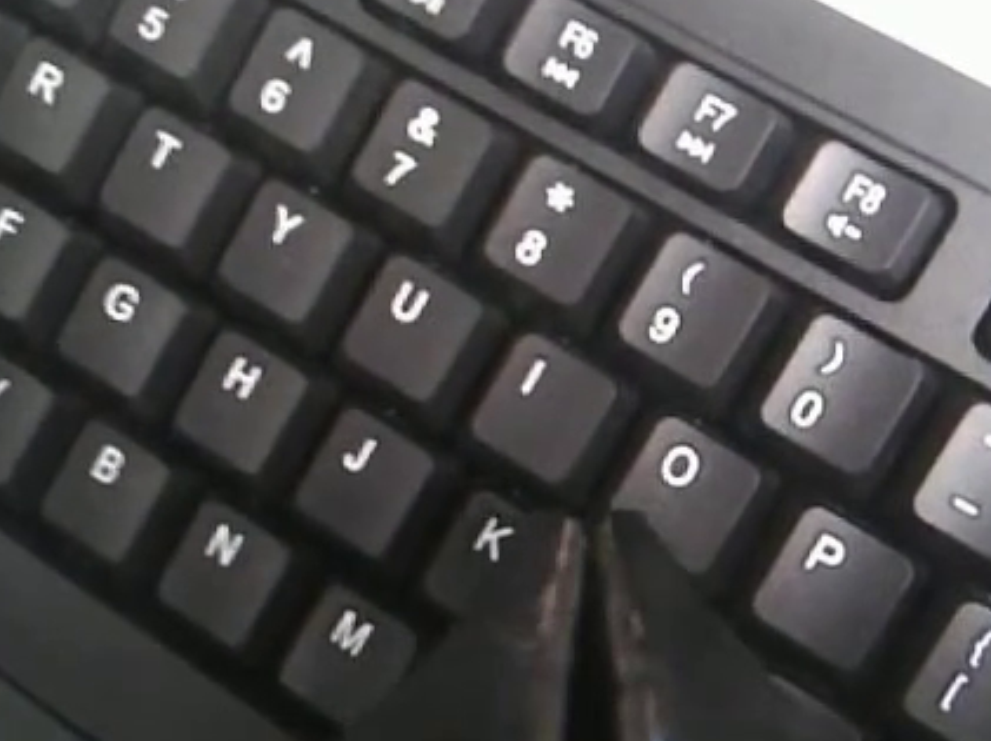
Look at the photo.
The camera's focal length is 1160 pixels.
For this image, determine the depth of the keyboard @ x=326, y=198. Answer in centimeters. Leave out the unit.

14.6

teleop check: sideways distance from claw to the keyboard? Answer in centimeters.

3.2 to the left

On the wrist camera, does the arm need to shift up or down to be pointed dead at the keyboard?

up

